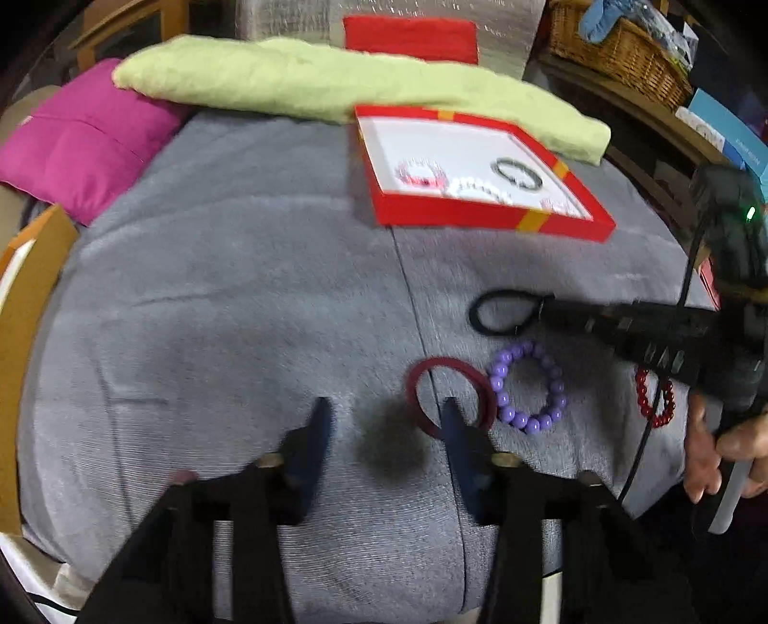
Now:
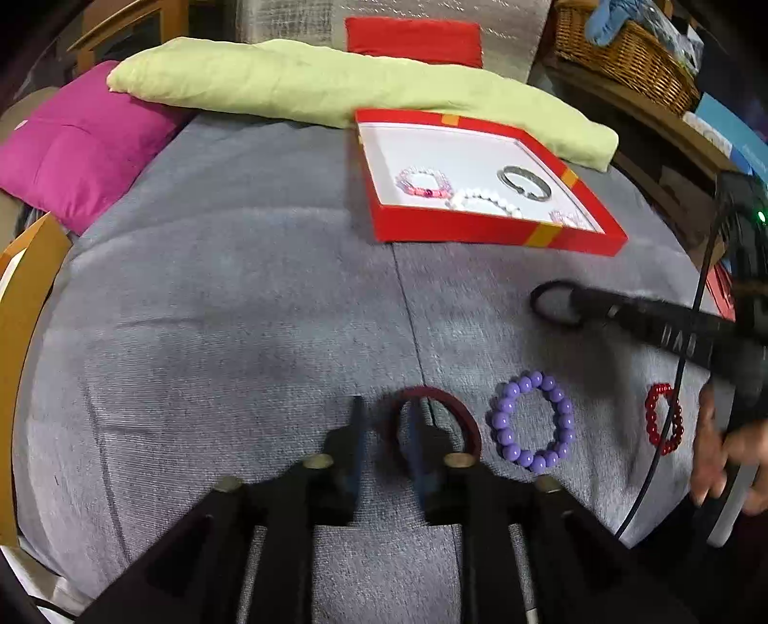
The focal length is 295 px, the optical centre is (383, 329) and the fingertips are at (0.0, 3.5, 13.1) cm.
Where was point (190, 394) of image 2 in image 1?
[205, 363]
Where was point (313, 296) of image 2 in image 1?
[320, 273]
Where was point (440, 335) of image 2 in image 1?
[438, 307]
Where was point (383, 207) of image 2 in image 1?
[384, 194]
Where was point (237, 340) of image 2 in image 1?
[250, 311]
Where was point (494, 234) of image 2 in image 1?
[486, 219]
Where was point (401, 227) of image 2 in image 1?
[400, 212]
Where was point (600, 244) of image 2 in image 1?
[588, 230]
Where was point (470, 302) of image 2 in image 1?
[465, 279]
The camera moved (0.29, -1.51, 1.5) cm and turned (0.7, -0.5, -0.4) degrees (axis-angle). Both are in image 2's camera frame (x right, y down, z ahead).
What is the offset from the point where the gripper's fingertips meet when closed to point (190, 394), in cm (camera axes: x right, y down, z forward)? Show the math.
Same point in image 1: (205, 363)
Lens distortion: too large to triangulate
Depth: about 13.3 cm
Right of the camera: about -10.5 cm
Down from the camera: about 3.5 cm
Offset = (right, down, depth) - fingertips = (-10.5, 3.5, 13.3) - (0.0, 3.5, 13.1) = (-10.5, 0.0, 0.2) cm
Between the fingers? no
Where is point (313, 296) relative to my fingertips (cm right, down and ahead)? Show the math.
Same point in image 1: (320, 273)
Lens distortion: small
Without the rotation = (320, 273) rotated by (-0.7, 0.5, 0.4) degrees = (323, 276)
Disparity in y = 276 - 296 = -20 px
Pixels from centre = 276 - 329 = -53 px
Depth = (focal length * move down - pixels from centre * move ahead) / disparity = (295 * (-1.51) - (-53) * 1.5) / (-20) = (-445.45 - (-79.5)) / (-20) = -365.95 / (-20) = 18.3 cm
Right of the camera: about -4.5 cm
Down from the camera: about -2.1 cm
Offset = (right, down, depth) - fingertips = (-4.5, -2.1, 18.3) - (0.0, 3.5, 13.1) = (-4.5, -5.6, 5.2) cm
Between the fingers? no
